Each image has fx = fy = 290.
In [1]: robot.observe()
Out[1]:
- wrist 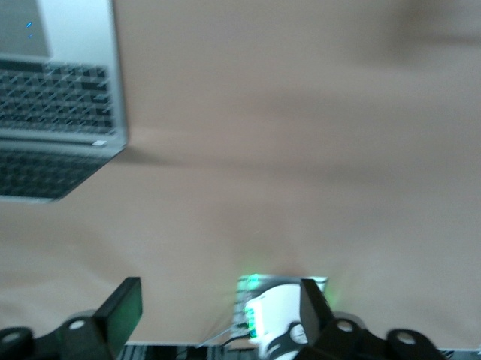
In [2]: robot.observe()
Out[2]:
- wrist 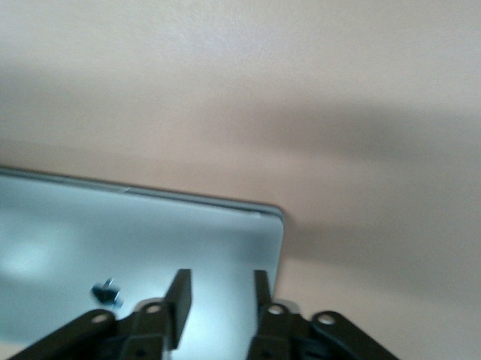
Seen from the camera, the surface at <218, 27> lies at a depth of 187 mm.
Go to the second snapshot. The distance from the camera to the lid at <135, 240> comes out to 245 mm.
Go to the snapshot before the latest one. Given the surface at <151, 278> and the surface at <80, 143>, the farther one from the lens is the surface at <151, 278>.
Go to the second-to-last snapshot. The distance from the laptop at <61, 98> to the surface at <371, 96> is 459 mm.
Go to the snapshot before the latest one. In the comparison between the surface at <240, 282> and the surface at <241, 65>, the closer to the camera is the surface at <241, 65>.
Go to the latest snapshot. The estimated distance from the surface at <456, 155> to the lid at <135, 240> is 251 mm.
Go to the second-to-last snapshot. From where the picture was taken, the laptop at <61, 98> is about 414 mm away.
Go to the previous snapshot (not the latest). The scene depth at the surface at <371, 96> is 443 mm.
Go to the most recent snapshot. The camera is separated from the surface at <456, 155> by 197 mm.
